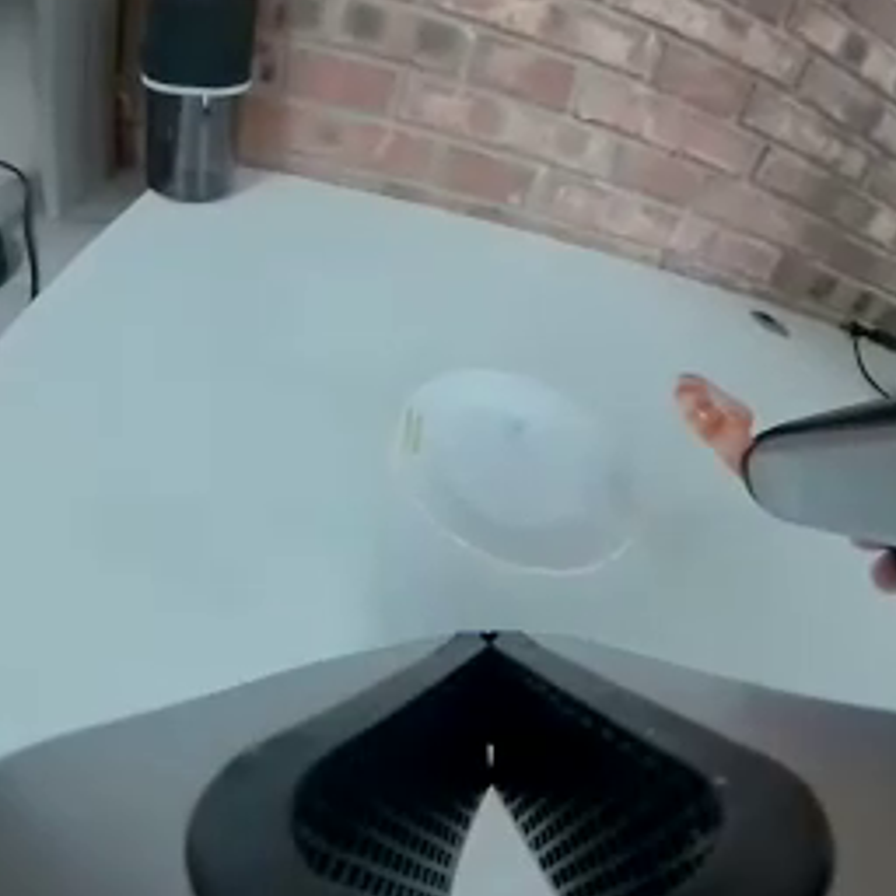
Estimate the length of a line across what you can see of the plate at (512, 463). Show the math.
Real size ≈ 14.4 cm
Edges: (405, 413), (630, 526)
Apparent size = √((630 − 405)² + (526 − 413)²) = 252 px
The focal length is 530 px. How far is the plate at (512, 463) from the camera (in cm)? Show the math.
Distance from the camera = focal length × real size / apparent size = 530 × 14.4 / 252 = 30.3 cm
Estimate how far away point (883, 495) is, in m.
0.118
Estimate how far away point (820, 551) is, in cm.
32.5
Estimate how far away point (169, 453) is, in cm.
23.6
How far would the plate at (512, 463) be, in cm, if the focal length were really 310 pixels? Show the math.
Distance from the camera = focal length × real size / apparent size = 310 × 14.4 / 252 = 17.7 cm
